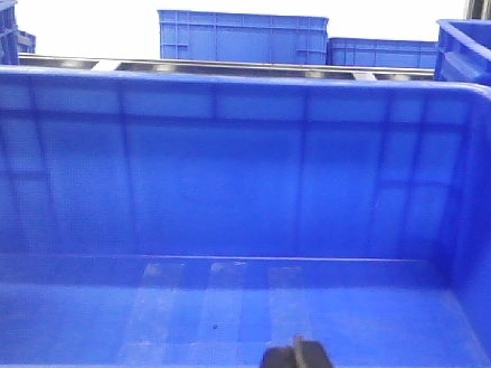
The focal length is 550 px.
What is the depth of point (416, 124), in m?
0.416
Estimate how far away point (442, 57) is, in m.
0.635
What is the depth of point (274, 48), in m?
1.168
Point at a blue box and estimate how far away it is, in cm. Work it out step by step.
Location: (191, 35)
Edges: (160, 34), (325, 41)
Size in pixels = sqrt((325 - 160)^2 + (41 - 34)^2) = 165 px
Physical size ≈ 34.7 cm
Depth = focal length * physical size / size in pixels = 550 * 34.7 / 165 = 115.7 cm
